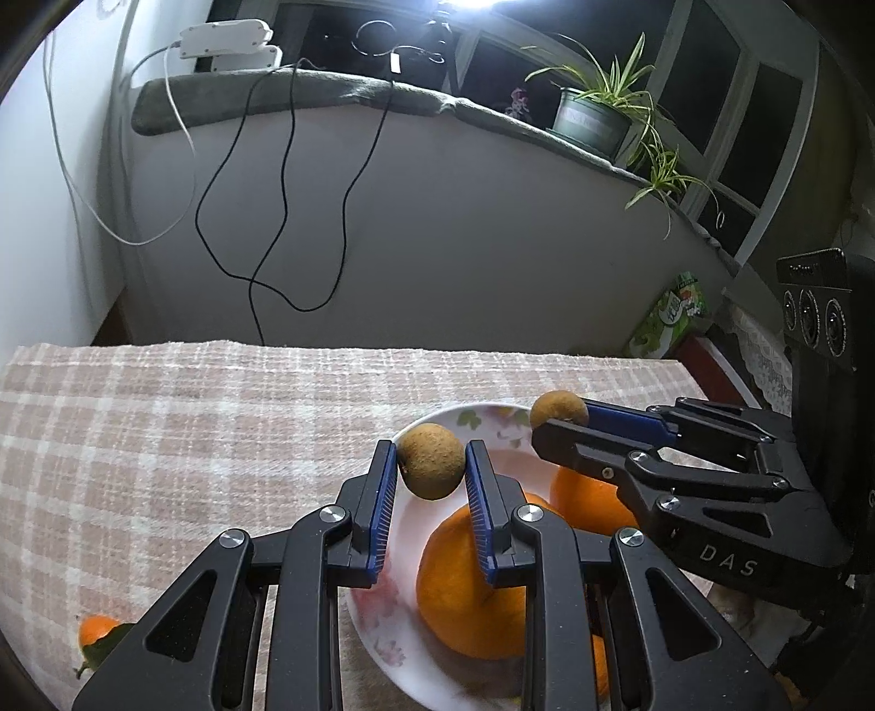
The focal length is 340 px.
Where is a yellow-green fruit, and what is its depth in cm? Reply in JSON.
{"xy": [430, 450], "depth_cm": 11.0}
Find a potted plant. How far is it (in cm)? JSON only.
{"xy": [596, 114], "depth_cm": 42.1}
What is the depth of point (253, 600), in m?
0.056
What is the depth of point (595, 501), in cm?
12.9
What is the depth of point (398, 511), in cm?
14.6
